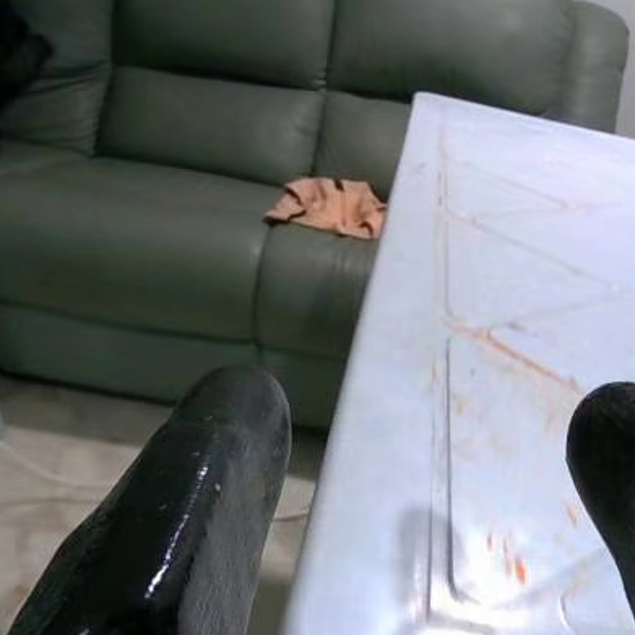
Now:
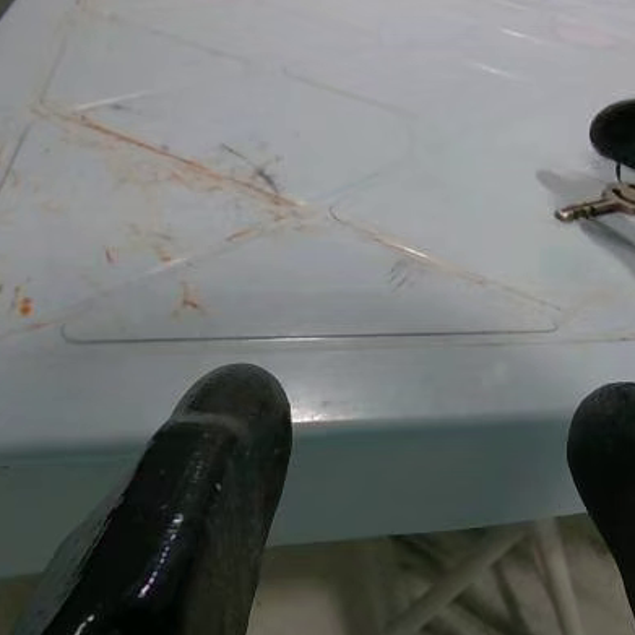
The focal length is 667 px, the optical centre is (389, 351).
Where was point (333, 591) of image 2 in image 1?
out of view
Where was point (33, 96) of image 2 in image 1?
[440, 306]
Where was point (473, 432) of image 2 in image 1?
out of view
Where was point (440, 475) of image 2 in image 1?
out of view
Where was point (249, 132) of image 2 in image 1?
out of view
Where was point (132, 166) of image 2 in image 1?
[552, 401]
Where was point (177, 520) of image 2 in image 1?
on the gripper
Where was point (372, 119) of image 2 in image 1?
out of view
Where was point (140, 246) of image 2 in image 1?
hidden
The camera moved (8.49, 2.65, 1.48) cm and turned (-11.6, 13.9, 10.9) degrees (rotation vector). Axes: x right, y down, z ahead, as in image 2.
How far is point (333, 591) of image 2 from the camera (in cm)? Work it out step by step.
In image 1: out of view, so can't triangulate
Estimated depth ≈ 90.8 cm
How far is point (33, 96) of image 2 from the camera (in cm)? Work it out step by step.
In image 1: (440, 306)
Lens distortion: small
Corrected for the turn = (440, 306) rotated by (11.6, -13.9, -10.9) degrees = (253, 172)
Shift in x = 253 − 33 = 220 px
Pixels from centre = 253 − 389 = -136 px
Depth = (focal length × move right − pixels from centre × move ahead) ÷ shift = (667 × 8.49 − (-136) × 1.48) ÷ 220 = (5662.83 − (-201.28)) ÷ 220 = 5864.11 ÷ 220 = 26.7 cm
